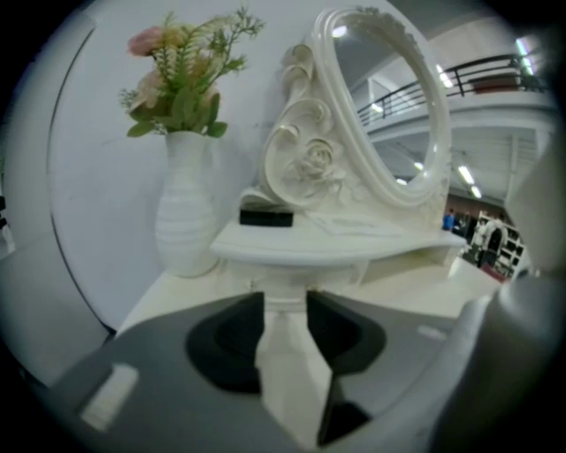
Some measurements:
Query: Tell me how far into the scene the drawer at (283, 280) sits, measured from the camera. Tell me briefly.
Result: Maybe 12.7 centimetres.
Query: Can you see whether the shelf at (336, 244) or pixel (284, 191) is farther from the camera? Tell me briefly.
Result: That's pixel (284, 191).
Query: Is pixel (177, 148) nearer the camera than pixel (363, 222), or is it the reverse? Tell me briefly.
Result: Pixel (177, 148), I think.
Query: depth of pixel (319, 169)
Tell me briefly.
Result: Roughly 19.1 centimetres from the viewpoint.
